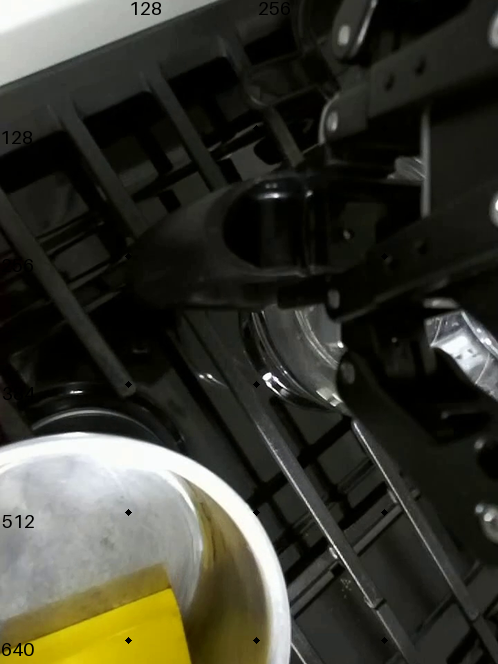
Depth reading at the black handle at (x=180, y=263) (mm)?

182 millimetres

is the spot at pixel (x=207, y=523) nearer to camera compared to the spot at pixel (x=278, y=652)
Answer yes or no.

no

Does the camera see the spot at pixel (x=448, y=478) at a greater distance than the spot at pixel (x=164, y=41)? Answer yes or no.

no

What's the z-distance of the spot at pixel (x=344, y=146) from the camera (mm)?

124 millimetres

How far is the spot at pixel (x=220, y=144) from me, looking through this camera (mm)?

316 millimetres

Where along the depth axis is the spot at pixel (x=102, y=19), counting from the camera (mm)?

291 millimetres

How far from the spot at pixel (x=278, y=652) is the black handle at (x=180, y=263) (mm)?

147 millimetres

